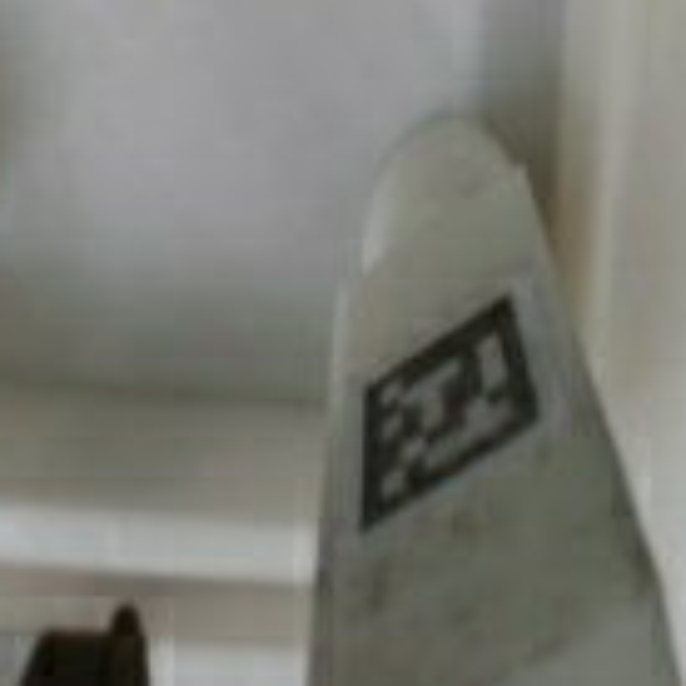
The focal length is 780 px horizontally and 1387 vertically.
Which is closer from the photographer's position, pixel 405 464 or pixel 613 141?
pixel 405 464

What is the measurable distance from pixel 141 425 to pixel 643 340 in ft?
0.30

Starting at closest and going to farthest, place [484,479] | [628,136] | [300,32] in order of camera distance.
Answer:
[484,479] < [628,136] < [300,32]

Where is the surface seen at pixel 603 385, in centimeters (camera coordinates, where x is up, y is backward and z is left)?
(-0.4, -12.6, -4.3)

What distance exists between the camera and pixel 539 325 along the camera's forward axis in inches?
3.56

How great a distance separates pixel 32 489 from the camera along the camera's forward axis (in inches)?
5.59

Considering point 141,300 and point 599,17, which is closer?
point 599,17

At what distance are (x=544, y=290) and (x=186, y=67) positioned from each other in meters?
0.07

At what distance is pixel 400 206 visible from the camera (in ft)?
0.45

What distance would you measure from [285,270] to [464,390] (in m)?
0.07

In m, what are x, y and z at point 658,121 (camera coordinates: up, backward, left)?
(0.019, -0.114, -0.047)

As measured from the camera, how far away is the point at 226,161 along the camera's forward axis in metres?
0.14

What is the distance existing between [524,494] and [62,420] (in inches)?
4.07

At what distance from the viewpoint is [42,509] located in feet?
0.46

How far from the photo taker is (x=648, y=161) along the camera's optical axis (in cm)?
11.5

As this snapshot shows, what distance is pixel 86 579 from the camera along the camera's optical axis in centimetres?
14.3

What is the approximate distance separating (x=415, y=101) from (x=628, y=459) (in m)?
0.05

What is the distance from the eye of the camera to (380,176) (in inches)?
5.64

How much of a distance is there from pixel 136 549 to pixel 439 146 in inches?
2.57

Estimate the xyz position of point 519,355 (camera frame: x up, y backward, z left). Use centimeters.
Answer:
(-0.1, -8.8, -2.0)

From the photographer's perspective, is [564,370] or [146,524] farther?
[146,524]

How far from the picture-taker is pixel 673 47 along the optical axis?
11.1 cm

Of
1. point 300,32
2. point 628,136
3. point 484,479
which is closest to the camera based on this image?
point 484,479
